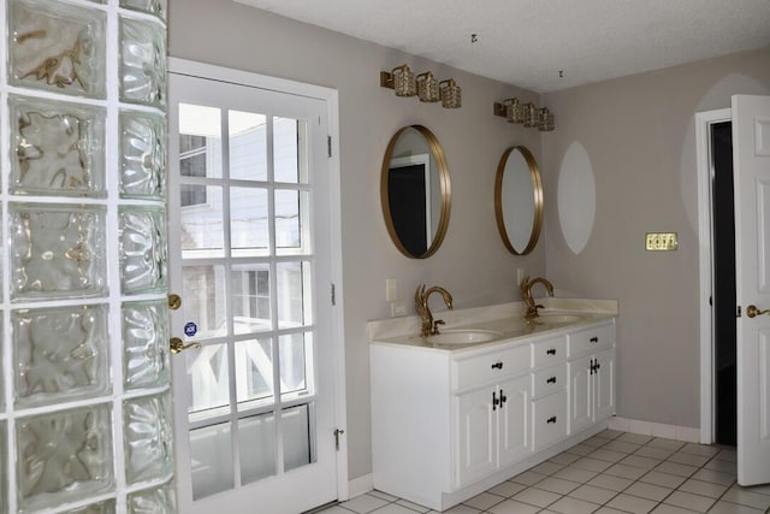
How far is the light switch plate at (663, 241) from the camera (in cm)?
421.9
